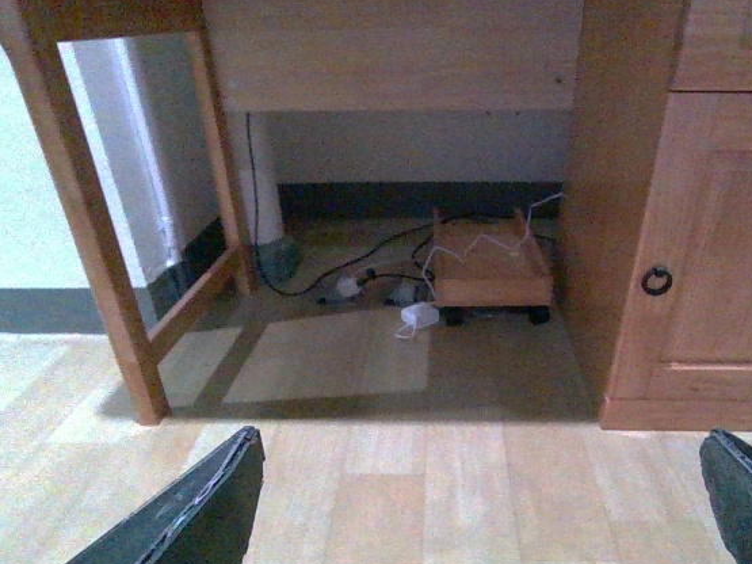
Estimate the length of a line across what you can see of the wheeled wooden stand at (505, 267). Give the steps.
Physical size ≈ 26.3 cm
Edges: (432, 267), (548, 267)
Size in the image = 548 − 432 = 116 px
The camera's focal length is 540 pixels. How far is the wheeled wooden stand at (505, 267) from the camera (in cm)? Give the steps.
Distance = focal length × physical size / size in the image = 540 × 26.3 / 116 = 122.4 cm
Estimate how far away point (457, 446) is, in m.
0.881
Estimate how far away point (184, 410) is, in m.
0.963
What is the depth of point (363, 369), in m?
1.068
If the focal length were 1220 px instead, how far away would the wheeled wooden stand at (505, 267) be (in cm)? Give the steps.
Distance = focal length × physical size / size in the image = 1220 × 26.3 / 116 = 276.6 cm
